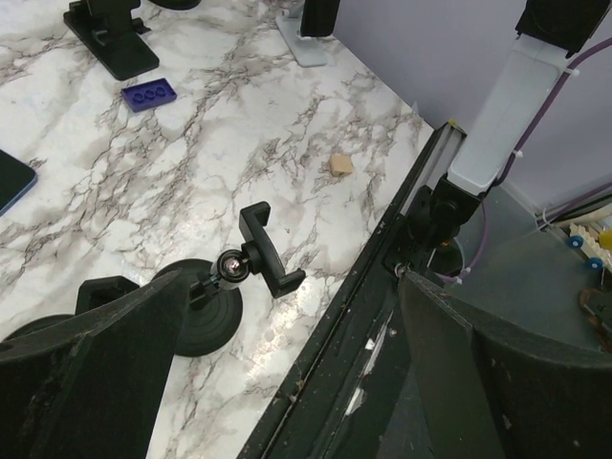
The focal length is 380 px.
Tell me if the blue-edged phone at pixel (17, 177) is further right than the fingers.
Answer: no
Advance the TCP 400 mm along its approach direction: would it remain short of the blue-edged phone at pixel (17, 177)?
Answer: no
